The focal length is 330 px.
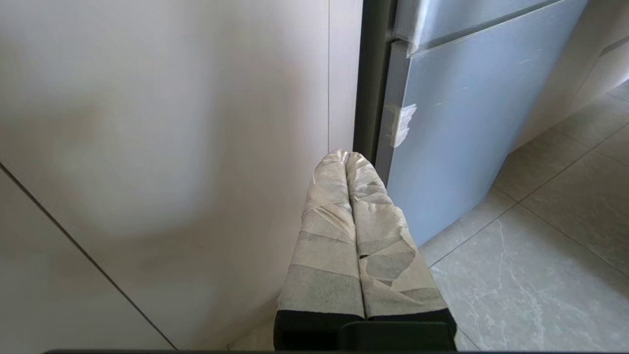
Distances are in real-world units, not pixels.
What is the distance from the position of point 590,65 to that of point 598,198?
54.0 centimetres

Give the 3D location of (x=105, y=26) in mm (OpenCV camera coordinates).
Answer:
(-213, -153, 339)

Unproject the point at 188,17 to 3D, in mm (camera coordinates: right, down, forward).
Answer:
(-144, -181, 378)

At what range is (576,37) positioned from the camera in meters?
1.096

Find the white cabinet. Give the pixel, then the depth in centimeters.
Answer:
[160,147], 45.2 centimeters

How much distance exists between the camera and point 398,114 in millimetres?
603

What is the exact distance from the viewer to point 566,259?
114.3cm

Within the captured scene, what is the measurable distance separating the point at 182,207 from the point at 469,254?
996mm

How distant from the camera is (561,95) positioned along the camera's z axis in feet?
4.472

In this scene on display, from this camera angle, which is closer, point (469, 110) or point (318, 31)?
point (318, 31)

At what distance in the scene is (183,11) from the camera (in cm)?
37.2

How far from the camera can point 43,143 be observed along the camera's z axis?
368 mm

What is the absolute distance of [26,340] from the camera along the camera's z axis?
0.512 meters

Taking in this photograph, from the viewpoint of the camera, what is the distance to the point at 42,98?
13.53 inches

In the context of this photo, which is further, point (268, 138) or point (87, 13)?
point (268, 138)

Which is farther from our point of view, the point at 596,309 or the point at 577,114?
the point at 577,114

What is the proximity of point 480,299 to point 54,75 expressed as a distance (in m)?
1.161

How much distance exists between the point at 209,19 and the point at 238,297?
638 mm
